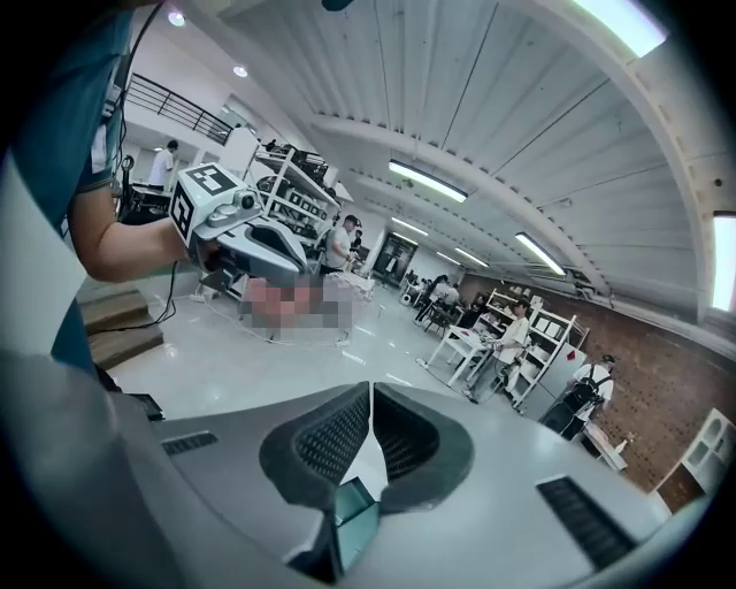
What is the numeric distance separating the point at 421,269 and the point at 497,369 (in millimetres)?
4786

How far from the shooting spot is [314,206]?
3.757 meters

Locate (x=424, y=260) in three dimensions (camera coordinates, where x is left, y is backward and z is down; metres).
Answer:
(-2.152, -6.729, -1.434)

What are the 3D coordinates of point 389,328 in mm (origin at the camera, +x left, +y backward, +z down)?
(-496, -4732, 890)

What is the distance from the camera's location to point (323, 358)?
2.493 metres

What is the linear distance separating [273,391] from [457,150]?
168.52 inches

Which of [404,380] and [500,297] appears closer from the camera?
[404,380]

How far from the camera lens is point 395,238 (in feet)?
22.112

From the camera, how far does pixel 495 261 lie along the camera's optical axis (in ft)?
19.407

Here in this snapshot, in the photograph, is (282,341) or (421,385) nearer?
(282,341)

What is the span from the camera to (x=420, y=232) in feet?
21.149

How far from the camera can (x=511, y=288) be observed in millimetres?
5536

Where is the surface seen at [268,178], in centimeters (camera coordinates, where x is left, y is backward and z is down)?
(167.2, -226.7, -191.2)

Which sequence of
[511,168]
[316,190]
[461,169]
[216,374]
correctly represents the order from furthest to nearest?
[316,190] → [461,169] → [511,168] → [216,374]

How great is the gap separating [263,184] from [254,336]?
2392 mm

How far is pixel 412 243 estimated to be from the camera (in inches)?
262.81

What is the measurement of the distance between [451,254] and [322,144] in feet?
18.804

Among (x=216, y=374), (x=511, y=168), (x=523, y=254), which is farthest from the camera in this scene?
(x=523, y=254)

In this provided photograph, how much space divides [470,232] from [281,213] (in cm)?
542.2

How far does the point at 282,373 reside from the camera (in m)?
1.877

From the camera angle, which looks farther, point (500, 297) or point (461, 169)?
point (500, 297)

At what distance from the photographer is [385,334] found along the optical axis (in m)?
4.274

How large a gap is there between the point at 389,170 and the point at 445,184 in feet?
7.046
